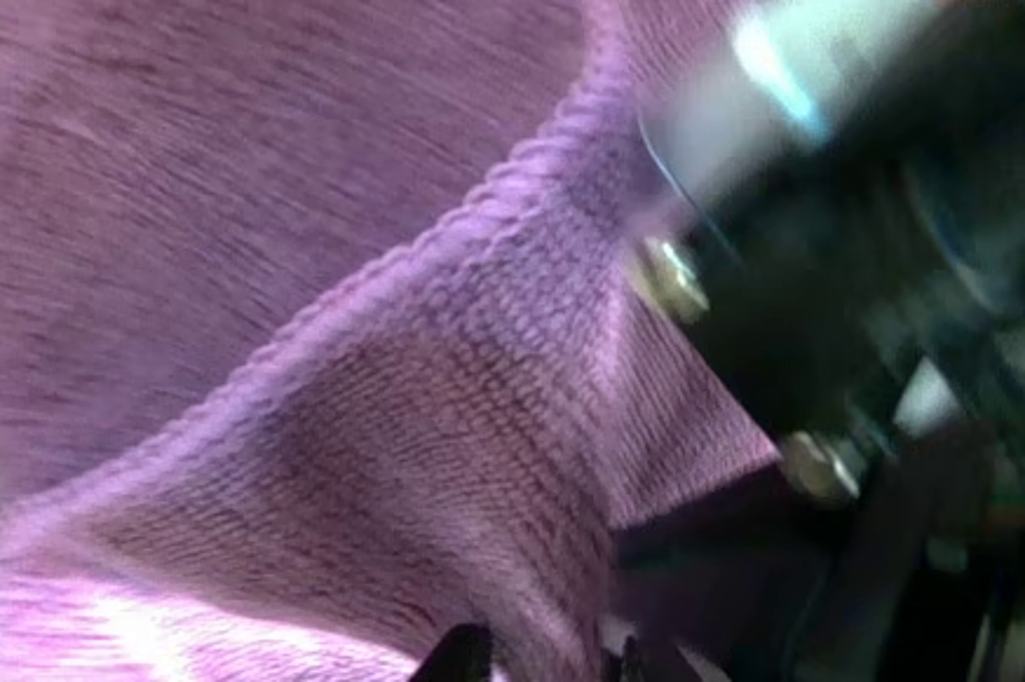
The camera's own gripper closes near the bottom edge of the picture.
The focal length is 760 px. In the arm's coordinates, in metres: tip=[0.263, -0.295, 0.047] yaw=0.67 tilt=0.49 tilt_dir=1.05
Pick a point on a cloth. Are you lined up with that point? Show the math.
Cloth: pixel (343, 404)
Spot straight below the gripper: (429, 521)
Offset right in the image ≈ -0.013 m
Offset up in the image ≈ 0.022 m
Image right, in the arm's axes = (cos(yaw), sin(yaw)) = (cos(0.67), sin(0.67)) = (0.784, 0.621)
Image up, in the arm's axes = (-sin(yaw), cos(yaw)) = (-0.621, 0.784)
Move = offset right × image right + offset up × image up = -0.013 × (0.784, 0.621) + 0.022 × (-0.621, 0.784) = (-0.024, 0.009) m
New position = tip + move = (0.263, -0.295) + (-0.024, 0.009) = (0.239, -0.286) m
Distance to move = √((-0.024)² + 0.009²) = 0.026 m
Lined up (within 0.02 m)? 0.026 ≥ 0.02, so no
